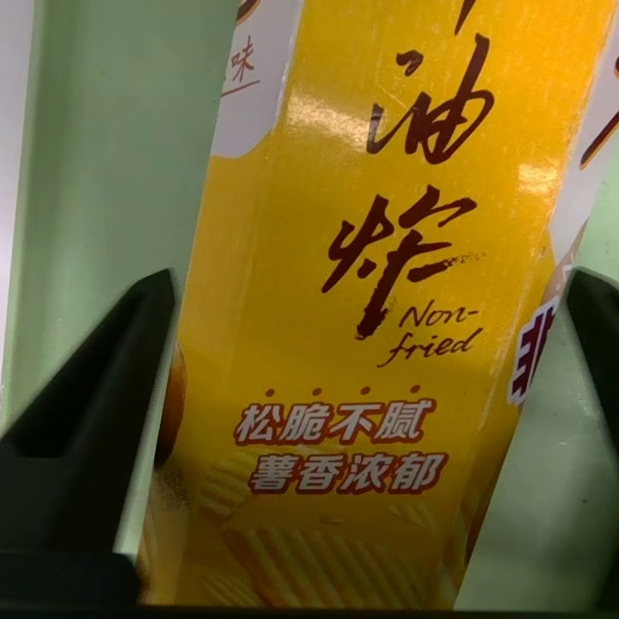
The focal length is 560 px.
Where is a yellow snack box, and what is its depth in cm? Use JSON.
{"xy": [420, 117], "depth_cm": 7.4}
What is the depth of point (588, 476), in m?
0.142
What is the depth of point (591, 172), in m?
0.077
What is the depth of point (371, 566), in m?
0.088
